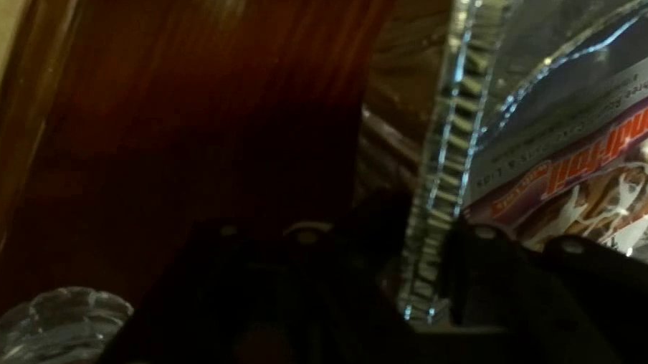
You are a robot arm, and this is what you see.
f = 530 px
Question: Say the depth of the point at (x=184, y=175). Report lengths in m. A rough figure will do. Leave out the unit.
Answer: 0.21

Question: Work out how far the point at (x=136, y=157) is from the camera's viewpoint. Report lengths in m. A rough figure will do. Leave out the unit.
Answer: 0.19

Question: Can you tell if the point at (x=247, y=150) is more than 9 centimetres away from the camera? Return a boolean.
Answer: True

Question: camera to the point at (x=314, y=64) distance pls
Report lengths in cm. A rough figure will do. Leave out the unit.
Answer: 22

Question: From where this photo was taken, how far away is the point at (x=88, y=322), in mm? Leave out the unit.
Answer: 188

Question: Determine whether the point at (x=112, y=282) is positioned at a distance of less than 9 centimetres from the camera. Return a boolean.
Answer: False

